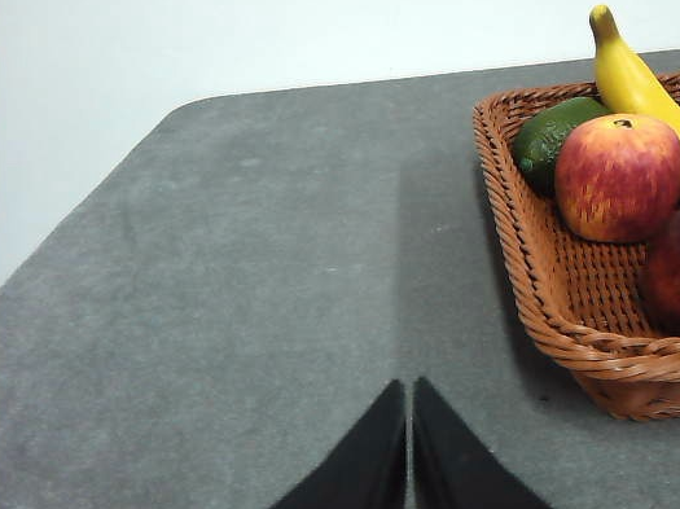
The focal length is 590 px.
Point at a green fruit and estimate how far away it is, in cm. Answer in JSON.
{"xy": [536, 144], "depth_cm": 37.7}
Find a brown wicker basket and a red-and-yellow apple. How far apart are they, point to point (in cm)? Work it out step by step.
Brown wicker basket: at (574, 285), depth: about 31.9 cm
Red-and-yellow apple: at (621, 159), depth: about 31.1 cm
Gap in the image plane: about 7.0 cm
Depth gap = 31.9 - 31.1 = 0.8 cm
Straight-line distance = sqrt(gap in the image plane^2 + depth gap^2) = sqrt(7.0^2 + 0.8^2) = 7.0 cm
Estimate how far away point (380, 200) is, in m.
0.45
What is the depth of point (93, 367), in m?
0.32
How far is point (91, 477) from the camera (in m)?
0.26
